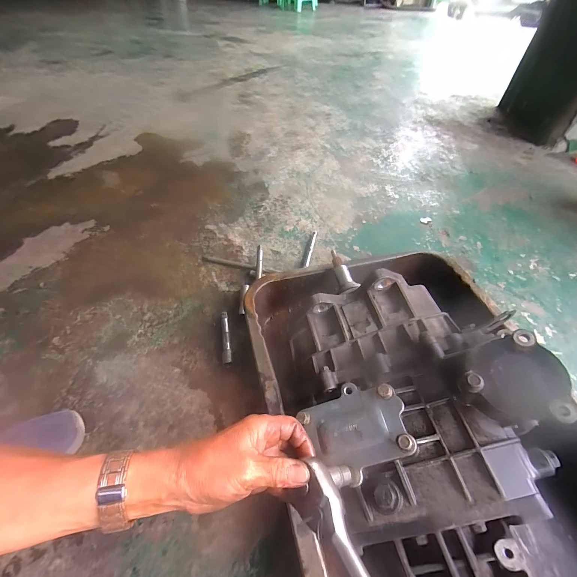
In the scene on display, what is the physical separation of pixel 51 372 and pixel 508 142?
163.8 cm

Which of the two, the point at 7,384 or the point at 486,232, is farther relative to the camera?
the point at 486,232

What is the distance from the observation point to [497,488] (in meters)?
0.275

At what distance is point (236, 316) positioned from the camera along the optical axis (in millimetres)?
612

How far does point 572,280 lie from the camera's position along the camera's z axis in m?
0.688

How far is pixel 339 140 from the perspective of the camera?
1.189 meters

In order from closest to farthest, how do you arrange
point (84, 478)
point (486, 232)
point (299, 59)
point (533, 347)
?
1. point (84, 478)
2. point (533, 347)
3. point (486, 232)
4. point (299, 59)

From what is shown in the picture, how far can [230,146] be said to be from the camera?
115.8cm

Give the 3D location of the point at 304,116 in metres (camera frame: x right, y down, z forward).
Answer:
(0.072, -0.799, 1.338)

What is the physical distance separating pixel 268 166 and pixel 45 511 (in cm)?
105.1

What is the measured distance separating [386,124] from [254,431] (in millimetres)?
1386

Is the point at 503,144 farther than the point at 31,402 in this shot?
Yes

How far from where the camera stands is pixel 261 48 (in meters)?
2.139

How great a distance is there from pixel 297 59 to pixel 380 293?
2.332m

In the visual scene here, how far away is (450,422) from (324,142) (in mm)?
1127

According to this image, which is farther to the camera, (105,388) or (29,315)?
(29,315)

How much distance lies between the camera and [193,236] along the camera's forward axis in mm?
799

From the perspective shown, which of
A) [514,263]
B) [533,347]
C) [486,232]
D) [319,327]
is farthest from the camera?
[486,232]

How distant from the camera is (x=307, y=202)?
2.945 ft

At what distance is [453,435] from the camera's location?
309 mm

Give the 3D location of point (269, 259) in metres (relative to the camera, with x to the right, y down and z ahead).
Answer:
(-0.050, -0.074, 0.742)

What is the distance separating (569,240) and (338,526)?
0.964m

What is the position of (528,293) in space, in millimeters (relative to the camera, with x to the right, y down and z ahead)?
(549, 12, 658)
